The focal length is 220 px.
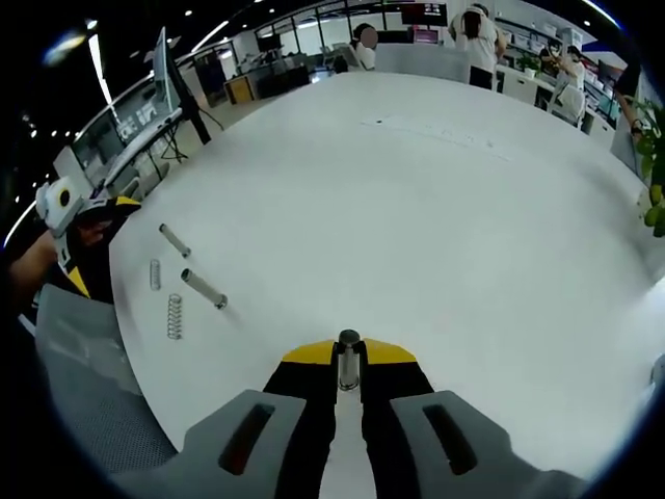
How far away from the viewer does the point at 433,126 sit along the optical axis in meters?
0.369

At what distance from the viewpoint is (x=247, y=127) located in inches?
21.12

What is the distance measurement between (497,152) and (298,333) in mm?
417

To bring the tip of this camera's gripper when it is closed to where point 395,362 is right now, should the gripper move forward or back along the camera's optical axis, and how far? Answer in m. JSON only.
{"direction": "back", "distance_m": 0.043}

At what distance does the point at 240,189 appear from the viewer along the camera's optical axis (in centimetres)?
32.4

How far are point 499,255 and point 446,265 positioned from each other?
0.214 feet

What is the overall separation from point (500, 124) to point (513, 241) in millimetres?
405

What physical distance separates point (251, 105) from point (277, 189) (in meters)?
4.580

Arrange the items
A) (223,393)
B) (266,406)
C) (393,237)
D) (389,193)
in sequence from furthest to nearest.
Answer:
(389,193) > (393,237) > (223,393) > (266,406)

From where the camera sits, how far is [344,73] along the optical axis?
903 millimetres

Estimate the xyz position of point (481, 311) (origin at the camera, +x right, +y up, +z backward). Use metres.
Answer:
(0.122, -0.056, -0.158)

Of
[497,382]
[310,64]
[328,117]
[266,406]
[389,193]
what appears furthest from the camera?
[310,64]

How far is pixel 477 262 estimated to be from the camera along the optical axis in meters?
0.186

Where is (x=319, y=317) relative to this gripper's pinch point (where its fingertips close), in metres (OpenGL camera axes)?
(-0.022, 0.001, -0.056)

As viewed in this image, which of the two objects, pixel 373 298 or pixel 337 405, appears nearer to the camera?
pixel 337 405

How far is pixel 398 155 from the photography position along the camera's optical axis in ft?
1.024

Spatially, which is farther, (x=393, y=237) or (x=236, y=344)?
(x=393, y=237)

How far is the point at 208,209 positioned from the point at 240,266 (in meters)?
0.157

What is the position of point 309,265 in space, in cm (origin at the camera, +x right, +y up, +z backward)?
(-3.2, -1.8, -21.6)

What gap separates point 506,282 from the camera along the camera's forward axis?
16.7 cm

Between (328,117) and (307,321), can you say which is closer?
(307,321)

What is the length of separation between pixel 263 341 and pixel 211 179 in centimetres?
35.5

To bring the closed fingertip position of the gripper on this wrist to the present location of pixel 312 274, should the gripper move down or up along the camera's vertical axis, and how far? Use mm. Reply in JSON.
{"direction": "up", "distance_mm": 35}

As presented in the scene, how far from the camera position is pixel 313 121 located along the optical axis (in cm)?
45.8

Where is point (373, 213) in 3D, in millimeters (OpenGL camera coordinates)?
(37, 38, -245)

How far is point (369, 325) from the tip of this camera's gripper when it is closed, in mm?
50

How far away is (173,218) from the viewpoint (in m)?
0.324
